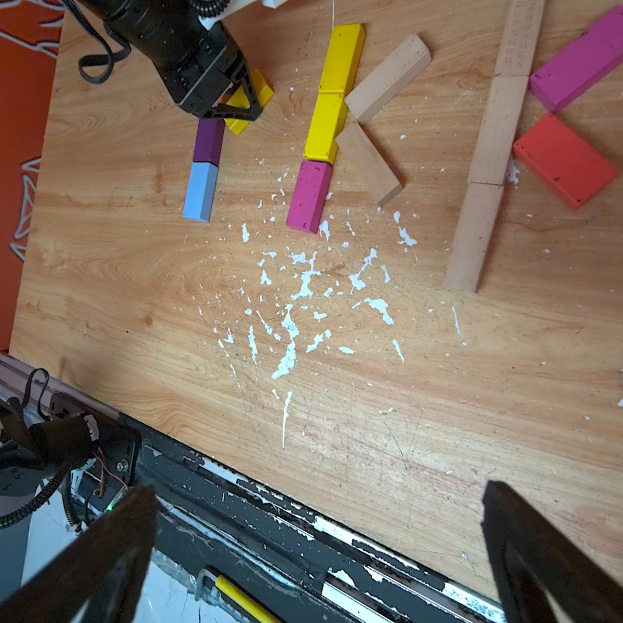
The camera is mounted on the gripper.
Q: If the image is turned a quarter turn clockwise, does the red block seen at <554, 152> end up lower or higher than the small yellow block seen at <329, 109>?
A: lower
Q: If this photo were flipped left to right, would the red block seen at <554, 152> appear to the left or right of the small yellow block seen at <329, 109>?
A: left
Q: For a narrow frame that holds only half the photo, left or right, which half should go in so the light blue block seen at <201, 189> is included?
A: left
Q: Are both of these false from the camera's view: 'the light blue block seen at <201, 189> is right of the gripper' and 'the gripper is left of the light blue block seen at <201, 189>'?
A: yes
